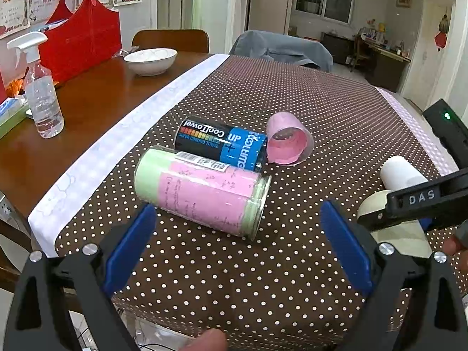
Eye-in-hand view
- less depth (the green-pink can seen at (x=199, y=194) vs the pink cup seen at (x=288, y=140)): the green-pink can
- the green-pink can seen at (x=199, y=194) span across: 6.4 cm
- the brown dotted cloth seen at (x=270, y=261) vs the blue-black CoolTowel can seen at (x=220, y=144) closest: the brown dotted cloth
